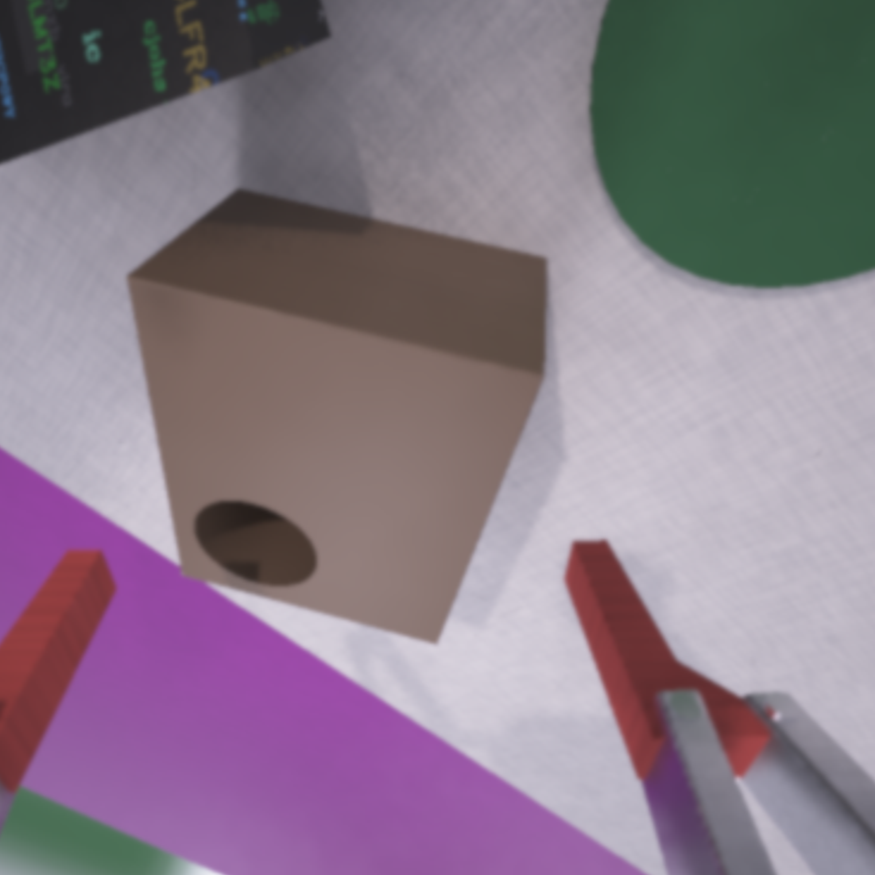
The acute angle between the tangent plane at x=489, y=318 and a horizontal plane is 90°.
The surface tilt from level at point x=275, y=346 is 0°.
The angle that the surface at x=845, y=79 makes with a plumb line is 90°.
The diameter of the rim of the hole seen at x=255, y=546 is 39 millimetres.
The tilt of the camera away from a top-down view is 40°.
